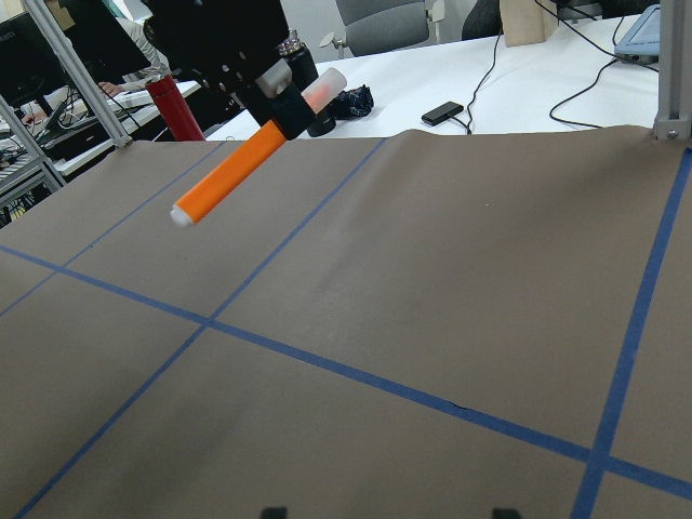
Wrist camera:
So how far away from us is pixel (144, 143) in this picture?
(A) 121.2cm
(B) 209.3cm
A
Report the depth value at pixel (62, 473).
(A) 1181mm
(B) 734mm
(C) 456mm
C
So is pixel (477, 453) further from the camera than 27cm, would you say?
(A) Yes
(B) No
A
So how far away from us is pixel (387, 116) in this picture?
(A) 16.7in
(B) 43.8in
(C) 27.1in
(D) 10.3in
B
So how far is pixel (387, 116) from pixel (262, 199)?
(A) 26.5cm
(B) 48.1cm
B
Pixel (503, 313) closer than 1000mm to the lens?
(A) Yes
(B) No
A
